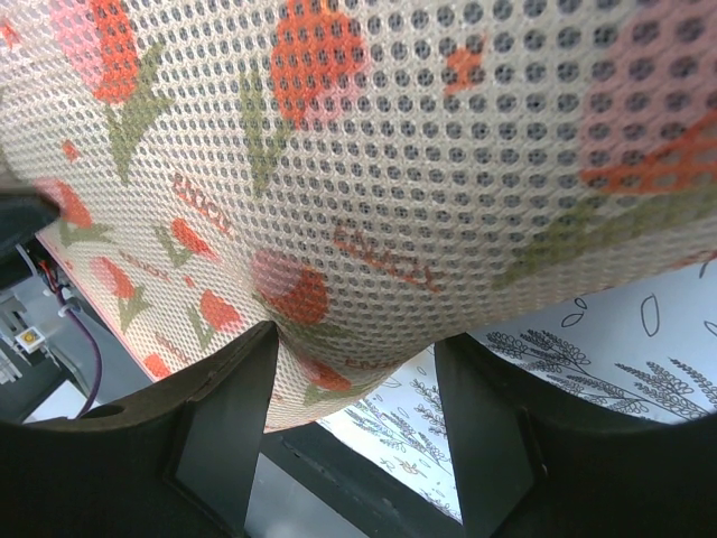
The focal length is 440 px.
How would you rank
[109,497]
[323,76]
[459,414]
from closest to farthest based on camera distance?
[109,497] < [323,76] < [459,414]

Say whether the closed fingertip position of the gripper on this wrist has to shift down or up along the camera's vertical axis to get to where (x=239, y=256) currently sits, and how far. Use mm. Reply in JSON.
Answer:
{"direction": "up", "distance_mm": 24}

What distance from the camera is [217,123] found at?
0.10m

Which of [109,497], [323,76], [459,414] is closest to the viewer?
[109,497]

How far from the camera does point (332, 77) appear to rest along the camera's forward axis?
77 millimetres

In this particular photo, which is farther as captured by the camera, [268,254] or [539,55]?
[268,254]

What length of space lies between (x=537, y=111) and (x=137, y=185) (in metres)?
0.11

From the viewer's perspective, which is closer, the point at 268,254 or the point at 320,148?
the point at 320,148

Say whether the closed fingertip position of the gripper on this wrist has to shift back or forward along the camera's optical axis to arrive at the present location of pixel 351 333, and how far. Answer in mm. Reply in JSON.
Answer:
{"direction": "back", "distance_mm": 34}

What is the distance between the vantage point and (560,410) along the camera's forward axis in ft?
0.24

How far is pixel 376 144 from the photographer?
3.15 inches

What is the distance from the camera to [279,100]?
3.32 inches

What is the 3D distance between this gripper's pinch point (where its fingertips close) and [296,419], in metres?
0.05

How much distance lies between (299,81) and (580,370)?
0.11 metres

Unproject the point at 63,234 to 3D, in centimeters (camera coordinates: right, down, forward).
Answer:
(-11.8, -1.6, 17.4)

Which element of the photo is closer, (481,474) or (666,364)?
(481,474)

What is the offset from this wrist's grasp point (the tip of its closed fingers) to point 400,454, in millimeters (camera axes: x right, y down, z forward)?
(23, 75, 81)

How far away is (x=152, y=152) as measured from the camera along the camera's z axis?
114mm

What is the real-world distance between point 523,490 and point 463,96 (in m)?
0.06

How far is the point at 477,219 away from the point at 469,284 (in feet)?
0.05

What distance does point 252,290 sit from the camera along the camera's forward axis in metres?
0.13

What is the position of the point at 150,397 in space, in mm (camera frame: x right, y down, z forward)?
(-40, 23, 83)

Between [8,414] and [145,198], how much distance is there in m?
1.77

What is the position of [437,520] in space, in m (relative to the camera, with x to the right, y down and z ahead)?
(0.045, 0.141, 0.250)

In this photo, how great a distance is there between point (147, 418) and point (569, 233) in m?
0.08

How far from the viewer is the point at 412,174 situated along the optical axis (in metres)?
0.08

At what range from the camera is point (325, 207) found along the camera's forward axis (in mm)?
93
